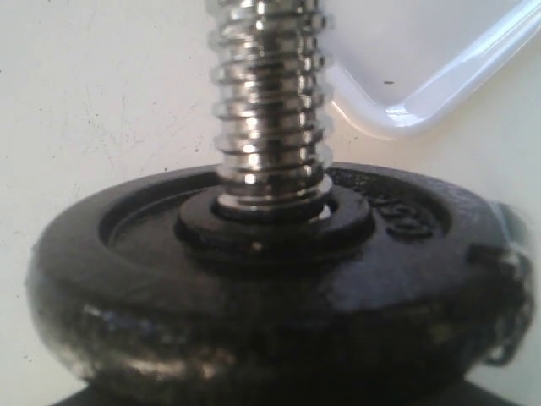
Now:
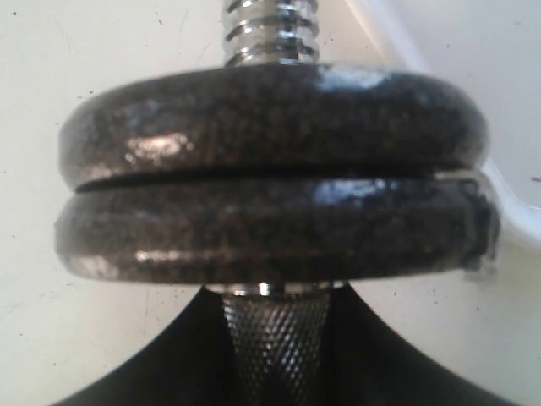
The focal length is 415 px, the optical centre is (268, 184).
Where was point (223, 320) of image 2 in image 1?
on the gripper
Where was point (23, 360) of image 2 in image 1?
out of view
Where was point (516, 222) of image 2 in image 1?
[374, 118]
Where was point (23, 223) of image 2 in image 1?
out of view
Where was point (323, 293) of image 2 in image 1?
on the gripper
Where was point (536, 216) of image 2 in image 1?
[390, 112]
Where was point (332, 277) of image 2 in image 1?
on the gripper
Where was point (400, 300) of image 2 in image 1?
hidden
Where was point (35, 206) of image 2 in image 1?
out of view
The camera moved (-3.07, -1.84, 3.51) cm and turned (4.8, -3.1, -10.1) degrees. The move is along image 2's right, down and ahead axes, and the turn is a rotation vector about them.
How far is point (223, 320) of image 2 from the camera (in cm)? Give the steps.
Match in image 1: it moves with the camera, so can't triangulate
Depth by eye ≈ 8.7 cm
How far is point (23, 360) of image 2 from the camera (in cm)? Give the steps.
Match in image 1: out of view, so can't triangulate
Depth by eye ≈ 15.4 cm
